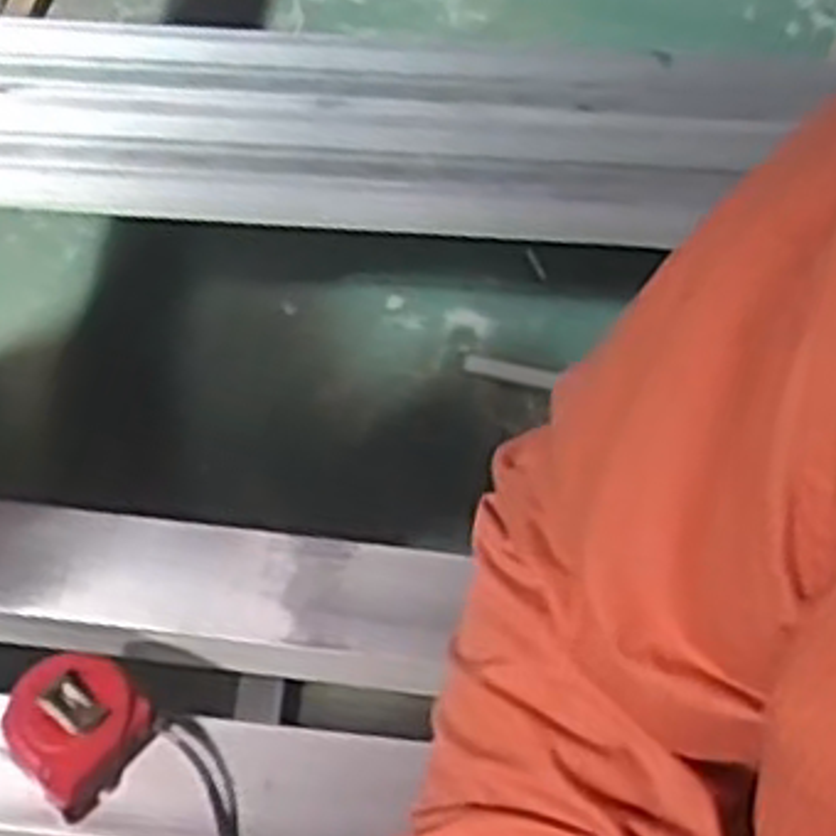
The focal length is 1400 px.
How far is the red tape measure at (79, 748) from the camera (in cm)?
71.2
